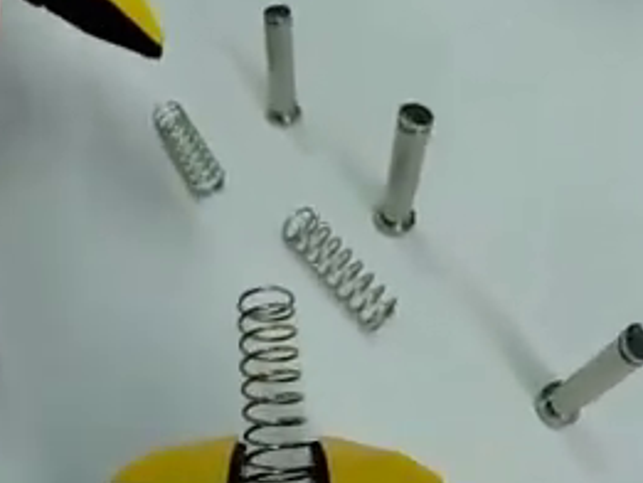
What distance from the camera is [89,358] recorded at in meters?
0.176

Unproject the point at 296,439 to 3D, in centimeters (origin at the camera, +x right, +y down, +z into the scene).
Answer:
(-0.7, 6.5, 16.2)

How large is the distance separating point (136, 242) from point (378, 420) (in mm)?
118

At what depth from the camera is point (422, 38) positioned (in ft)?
0.941

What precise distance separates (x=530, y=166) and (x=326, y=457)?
18.0 centimetres

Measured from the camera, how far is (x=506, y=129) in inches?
9.63

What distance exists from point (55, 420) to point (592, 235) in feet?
0.753

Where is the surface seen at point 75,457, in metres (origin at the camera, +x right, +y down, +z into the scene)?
(-0.083, 0.076, 0.155)

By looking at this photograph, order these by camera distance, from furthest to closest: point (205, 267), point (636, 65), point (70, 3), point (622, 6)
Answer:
1. point (622, 6)
2. point (636, 65)
3. point (205, 267)
4. point (70, 3)

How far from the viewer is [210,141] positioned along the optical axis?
0.237 metres

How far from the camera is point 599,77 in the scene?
274mm

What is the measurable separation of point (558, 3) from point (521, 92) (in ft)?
0.414

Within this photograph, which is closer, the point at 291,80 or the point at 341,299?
the point at 341,299

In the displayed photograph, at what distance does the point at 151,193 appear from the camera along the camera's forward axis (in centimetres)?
21.9

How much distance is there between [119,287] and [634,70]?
32.4 centimetres

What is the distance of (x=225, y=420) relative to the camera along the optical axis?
0.545 ft

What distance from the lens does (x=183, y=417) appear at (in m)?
0.166

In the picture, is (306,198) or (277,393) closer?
(277,393)

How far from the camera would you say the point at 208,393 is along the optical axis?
0.171 metres

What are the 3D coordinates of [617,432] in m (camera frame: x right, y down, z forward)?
(0.111, 0.070, 0.161)

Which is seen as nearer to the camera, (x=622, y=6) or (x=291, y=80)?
(x=291, y=80)

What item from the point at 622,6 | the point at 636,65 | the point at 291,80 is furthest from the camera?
the point at 622,6

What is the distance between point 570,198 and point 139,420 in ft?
0.663
